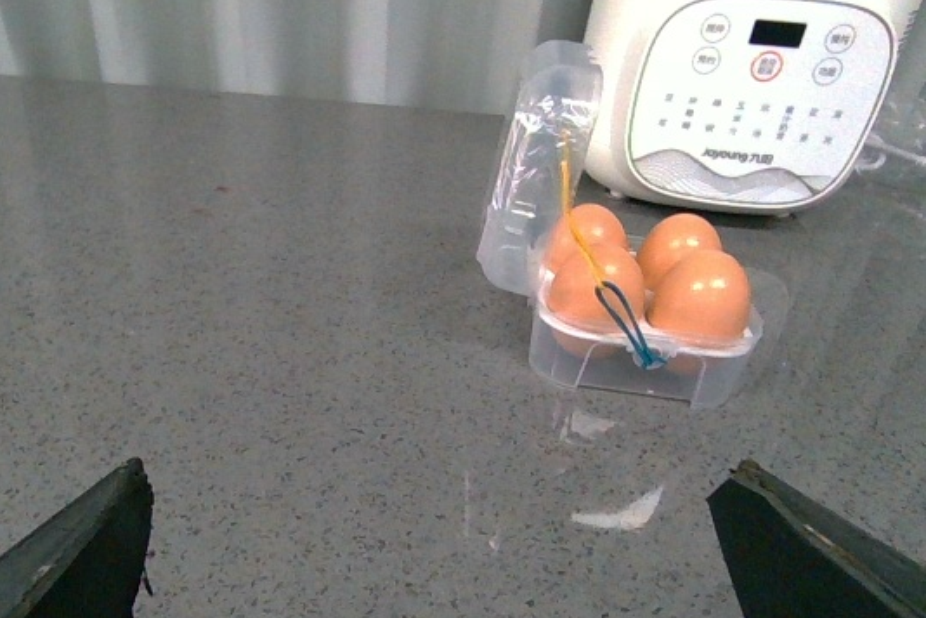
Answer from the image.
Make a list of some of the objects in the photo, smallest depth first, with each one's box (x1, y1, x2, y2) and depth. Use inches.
orange egg: [647, 248, 751, 345], 11.7 in
clear plastic container: [529, 269, 784, 410], 12.0 in
orange egg: [545, 243, 645, 333], 12.2 in
orange egg: [545, 203, 628, 271], 13.2 in
orange egg: [636, 214, 721, 290], 13.2 in

